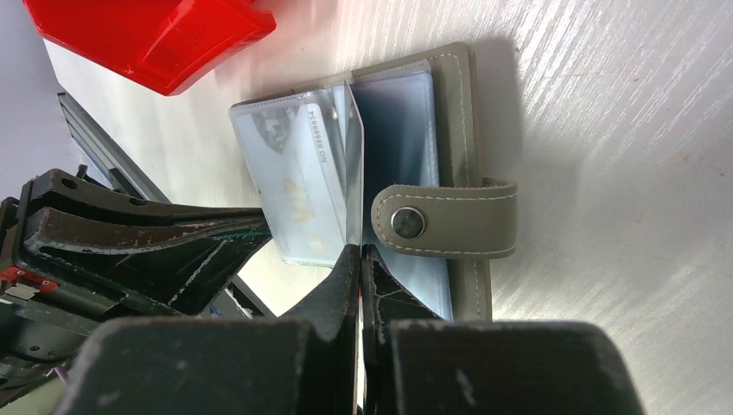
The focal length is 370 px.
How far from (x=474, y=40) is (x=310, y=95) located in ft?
0.236

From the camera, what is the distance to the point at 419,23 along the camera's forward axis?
13.0cm

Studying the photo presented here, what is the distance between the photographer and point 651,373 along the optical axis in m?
0.120

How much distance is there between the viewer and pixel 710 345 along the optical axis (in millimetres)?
105

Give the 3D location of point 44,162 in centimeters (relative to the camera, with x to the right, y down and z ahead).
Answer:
(-54.8, -7.9, 63.4)

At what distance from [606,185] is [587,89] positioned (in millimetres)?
28

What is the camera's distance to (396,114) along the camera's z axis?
13.7cm

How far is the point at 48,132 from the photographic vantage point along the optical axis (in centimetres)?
61.5

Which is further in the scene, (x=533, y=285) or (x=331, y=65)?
(x=331, y=65)

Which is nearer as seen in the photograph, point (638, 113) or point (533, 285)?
point (638, 113)

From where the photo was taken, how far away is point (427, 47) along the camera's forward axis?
0.430 feet

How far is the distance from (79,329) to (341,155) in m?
0.157

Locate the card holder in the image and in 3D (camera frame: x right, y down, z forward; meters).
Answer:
[464,111], at (0.033, -0.032, 0.123)

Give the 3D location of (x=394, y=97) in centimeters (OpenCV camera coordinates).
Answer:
(1.1, -4.0, 13.5)

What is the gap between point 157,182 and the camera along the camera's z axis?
40.8 cm

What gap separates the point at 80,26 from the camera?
186 mm

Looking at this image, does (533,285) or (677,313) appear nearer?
(677,313)

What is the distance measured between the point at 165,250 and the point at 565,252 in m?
0.192
